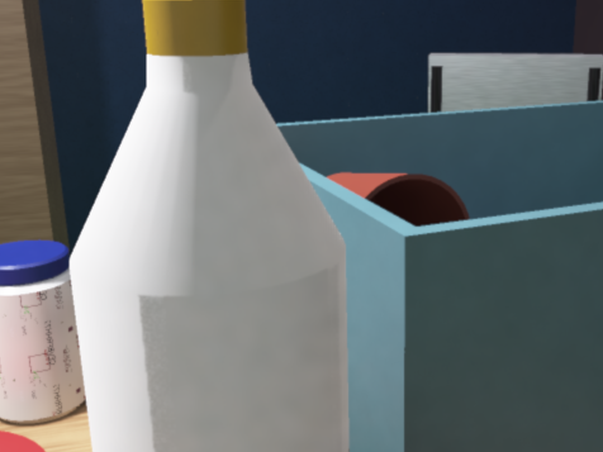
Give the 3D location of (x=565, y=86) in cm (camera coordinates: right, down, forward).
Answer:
(63.9, -33.8, 192.0)

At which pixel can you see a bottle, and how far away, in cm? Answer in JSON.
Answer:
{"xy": [213, 312], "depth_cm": 23.0}

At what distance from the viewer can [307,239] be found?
0.805 feet

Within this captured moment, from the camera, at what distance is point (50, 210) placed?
6.443ft

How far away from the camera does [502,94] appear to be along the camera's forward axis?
1964mm

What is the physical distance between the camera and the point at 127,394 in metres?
0.244

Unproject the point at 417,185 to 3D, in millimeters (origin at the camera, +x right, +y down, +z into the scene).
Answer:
(71, -25, 493)

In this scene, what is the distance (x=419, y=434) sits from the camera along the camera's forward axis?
0.347 m

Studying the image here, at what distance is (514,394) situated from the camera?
359 mm

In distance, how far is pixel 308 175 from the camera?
432mm

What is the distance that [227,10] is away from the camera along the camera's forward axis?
9.44 inches

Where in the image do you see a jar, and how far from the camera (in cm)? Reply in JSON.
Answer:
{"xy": [28, 331], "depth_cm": 61.1}
